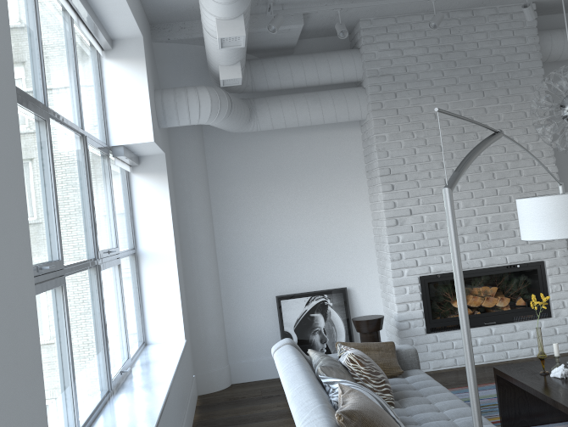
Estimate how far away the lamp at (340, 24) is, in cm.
613.9
